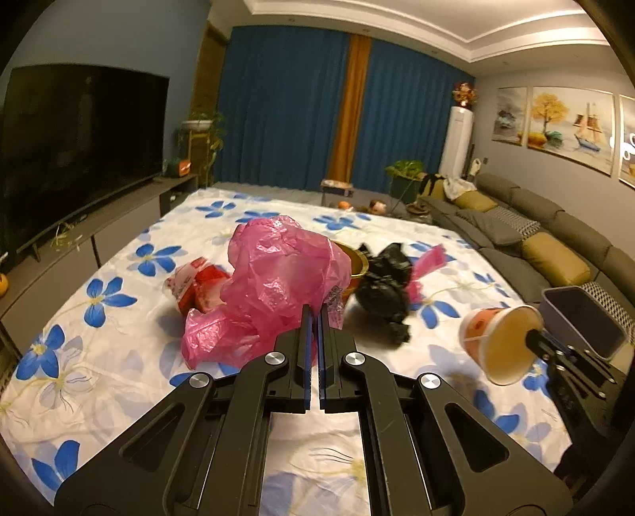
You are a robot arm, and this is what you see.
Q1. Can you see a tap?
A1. No.

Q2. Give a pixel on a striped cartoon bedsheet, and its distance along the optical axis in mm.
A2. The camera can't see the striped cartoon bedsheet from here.

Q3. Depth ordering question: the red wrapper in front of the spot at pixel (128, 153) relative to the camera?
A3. Yes.

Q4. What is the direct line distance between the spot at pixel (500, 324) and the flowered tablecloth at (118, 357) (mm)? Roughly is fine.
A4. A string stretched from the spot at pixel (500, 324) to the flowered tablecloth at (118, 357) would measure 343 mm.

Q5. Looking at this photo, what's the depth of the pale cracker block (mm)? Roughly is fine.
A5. I don't see the pale cracker block anywhere in the frame.

